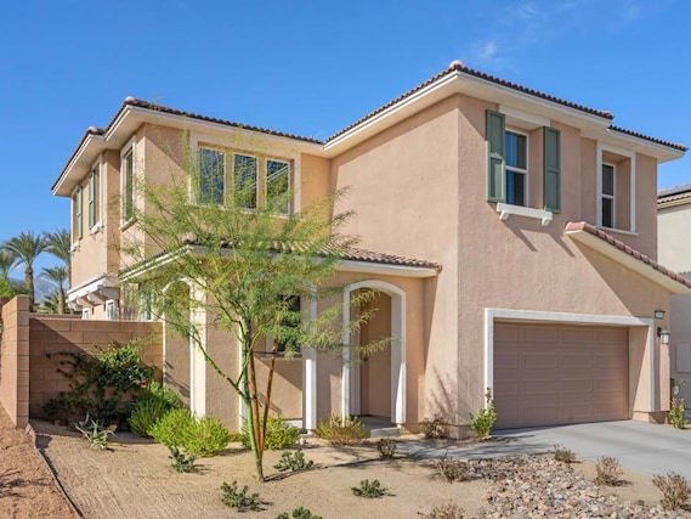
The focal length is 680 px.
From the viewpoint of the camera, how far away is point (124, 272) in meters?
11.1

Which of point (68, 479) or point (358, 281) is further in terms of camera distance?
point (358, 281)

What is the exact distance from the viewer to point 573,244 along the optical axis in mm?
15210

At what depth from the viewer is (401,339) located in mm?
13736

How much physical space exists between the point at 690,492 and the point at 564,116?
8.66 meters

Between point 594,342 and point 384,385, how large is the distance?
5.23 m

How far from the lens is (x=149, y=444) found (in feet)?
37.1

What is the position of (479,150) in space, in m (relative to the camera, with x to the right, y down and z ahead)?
(2.72, -2.23, 13.86)

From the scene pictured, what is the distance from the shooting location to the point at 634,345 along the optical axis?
54.2 ft

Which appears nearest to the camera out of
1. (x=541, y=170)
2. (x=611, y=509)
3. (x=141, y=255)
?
(x=611, y=509)

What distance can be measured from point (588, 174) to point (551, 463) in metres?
8.15

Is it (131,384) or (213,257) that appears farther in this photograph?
(131,384)

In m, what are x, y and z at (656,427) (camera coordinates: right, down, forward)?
(7.08, 3.81, 15.39)

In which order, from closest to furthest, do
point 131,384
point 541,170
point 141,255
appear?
1. point 141,255
2. point 131,384
3. point 541,170

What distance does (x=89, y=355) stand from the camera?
12.5 m

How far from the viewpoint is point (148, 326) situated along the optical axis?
13.2 m

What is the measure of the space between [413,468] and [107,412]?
5559 millimetres

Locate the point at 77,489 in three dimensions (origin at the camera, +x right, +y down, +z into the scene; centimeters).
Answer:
(-330, 282, 847)

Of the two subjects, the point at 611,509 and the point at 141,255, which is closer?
the point at 611,509

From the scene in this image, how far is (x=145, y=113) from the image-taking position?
48.3 ft

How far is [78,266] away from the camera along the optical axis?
2064 centimetres

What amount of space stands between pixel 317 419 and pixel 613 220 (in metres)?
9.66

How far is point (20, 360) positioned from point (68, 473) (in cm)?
315
